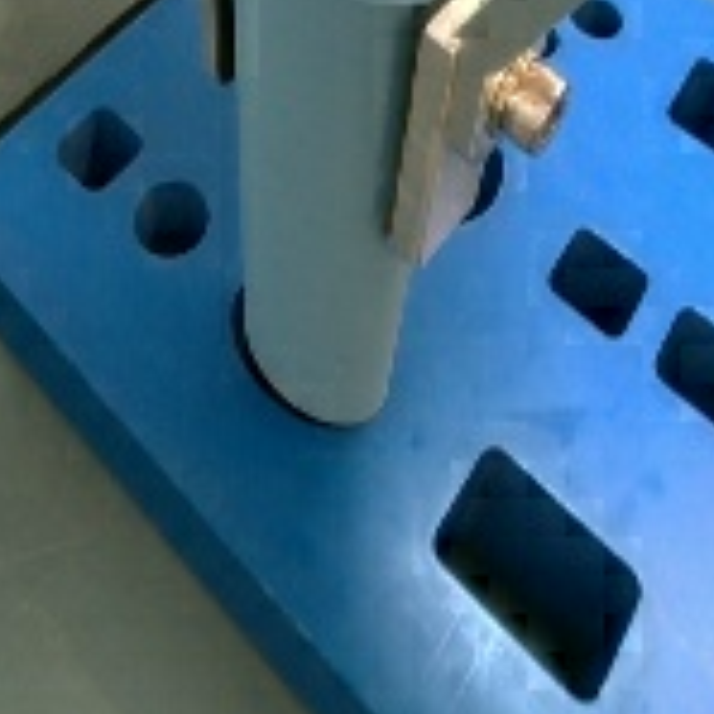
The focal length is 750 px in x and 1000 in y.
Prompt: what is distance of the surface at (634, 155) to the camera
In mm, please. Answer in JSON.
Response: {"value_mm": 245}

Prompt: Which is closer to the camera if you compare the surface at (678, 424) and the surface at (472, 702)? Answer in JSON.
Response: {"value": "surface at (472, 702)"}

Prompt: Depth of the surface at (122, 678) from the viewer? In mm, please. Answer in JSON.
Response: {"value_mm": 214}

